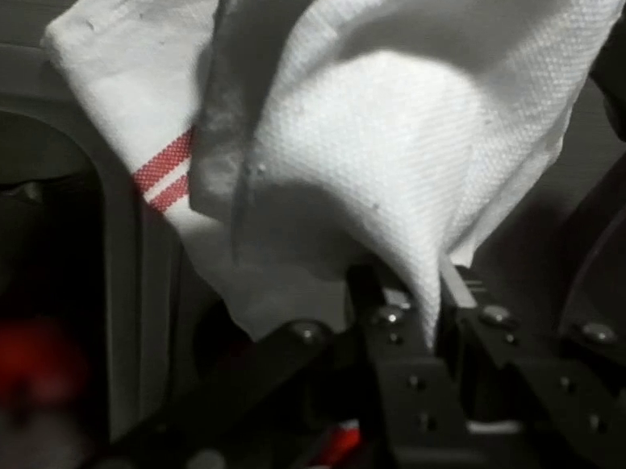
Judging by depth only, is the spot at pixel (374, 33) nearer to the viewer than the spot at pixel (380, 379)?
No

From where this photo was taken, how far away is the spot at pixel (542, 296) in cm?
40.6

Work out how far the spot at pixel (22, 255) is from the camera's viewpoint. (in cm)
54.3

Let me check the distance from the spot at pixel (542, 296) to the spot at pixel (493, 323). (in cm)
30.2

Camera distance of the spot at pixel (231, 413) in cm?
9.5

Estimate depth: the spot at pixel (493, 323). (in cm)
12.9

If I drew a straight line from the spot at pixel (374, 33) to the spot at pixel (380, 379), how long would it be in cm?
8.7

